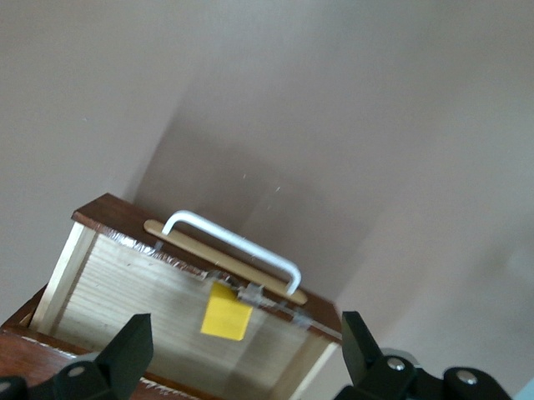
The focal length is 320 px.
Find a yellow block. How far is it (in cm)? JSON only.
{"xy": [227, 317], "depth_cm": 35.7}
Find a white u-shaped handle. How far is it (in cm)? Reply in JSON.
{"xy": [188, 217], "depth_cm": 34.4}
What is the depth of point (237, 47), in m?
0.43
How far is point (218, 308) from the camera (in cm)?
35.4
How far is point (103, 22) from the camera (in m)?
0.41
